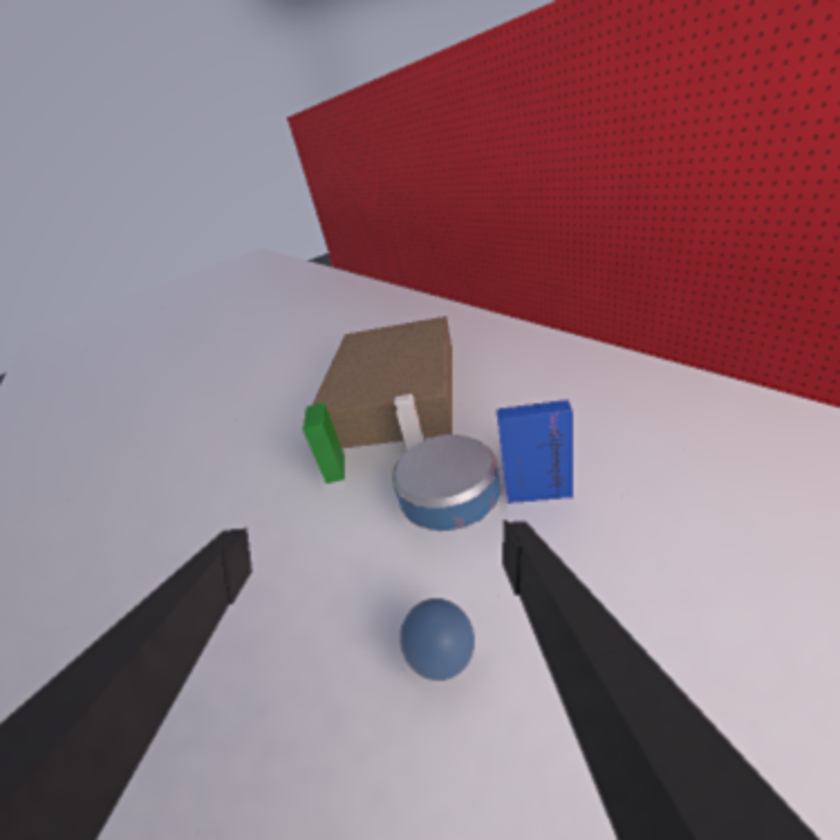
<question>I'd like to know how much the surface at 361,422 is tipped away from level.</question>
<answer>Around 90 deg</answer>
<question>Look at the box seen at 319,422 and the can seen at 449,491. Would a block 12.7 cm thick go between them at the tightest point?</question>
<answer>No</answer>
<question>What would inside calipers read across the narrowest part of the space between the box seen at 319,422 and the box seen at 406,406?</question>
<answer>Around 6.4 cm</answer>
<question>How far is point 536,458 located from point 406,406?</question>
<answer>Around 12.5 cm</answer>
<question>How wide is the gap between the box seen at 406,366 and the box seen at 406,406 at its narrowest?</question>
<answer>Around 1.5 cm</answer>
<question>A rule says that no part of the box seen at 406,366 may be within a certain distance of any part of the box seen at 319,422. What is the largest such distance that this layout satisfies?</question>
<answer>Around 1.0 cm</answer>
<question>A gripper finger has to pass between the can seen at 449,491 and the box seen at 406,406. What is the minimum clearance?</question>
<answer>Around 2.0 cm</answer>
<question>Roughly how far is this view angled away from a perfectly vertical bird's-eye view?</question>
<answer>Around 57 deg</answer>
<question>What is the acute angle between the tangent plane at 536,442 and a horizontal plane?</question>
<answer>Around 90 deg</answer>
